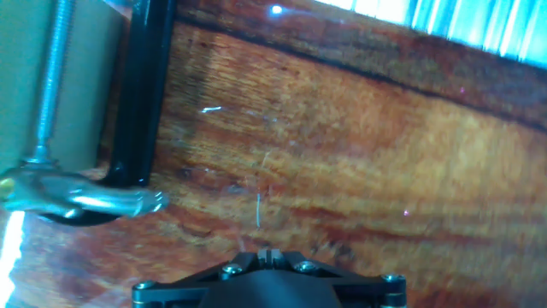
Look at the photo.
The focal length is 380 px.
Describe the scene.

A reddish-brown wooden surface fills most of the view, with a black and silver clamp at the left. Part of a black gripper shows at the bottom edge. A bright, ridged surface is visible at the top right.

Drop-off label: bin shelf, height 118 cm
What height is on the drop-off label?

118 cm

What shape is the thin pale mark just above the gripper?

It is a short, nearly straight line.

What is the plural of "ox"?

The plural of "ox" is "oxen".

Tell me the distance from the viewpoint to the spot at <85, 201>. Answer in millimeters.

256 millimetres

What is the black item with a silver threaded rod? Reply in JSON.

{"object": "clamp"}

